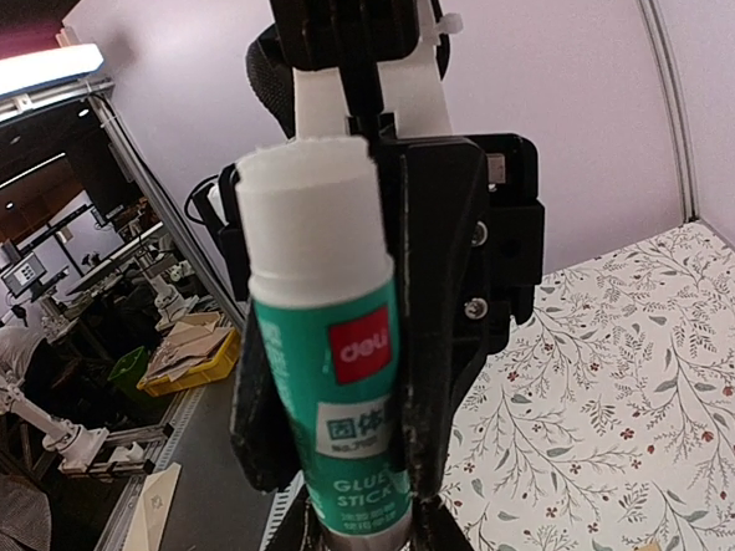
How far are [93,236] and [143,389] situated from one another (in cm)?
332.6

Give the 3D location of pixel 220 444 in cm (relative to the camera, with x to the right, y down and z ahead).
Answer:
(-29.6, 34.2, 77.6)

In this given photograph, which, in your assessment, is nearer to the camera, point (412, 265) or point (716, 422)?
point (412, 265)

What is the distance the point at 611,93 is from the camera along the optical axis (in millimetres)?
633

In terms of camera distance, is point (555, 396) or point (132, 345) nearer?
point (555, 396)

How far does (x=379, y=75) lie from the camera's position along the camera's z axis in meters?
0.113

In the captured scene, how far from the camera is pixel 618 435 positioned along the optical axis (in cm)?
43.6

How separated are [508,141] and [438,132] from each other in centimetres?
2.3

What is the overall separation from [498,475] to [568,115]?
1.980ft

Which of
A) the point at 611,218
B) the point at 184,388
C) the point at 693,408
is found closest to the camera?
the point at 693,408

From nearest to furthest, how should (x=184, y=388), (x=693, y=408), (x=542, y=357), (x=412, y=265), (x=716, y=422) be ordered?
1. (x=412, y=265)
2. (x=716, y=422)
3. (x=693, y=408)
4. (x=542, y=357)
5. (x=184, y=388)

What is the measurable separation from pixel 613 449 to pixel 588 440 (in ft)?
0.119

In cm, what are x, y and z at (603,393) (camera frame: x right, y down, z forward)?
(32.0, 15.8, 49.7)

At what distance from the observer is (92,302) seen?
3.262m

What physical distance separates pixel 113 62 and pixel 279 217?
909mm

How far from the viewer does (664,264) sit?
2.057 feet

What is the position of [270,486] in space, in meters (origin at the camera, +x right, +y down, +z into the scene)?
(-0.015, 0.033, 0.060)

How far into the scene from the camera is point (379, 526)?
6.7cm

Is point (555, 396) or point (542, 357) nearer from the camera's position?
point (555, 396)

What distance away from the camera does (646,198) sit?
72.1 cm

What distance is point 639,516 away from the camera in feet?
1.111

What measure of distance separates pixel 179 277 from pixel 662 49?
5.058 feet

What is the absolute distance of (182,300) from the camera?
1468 mm
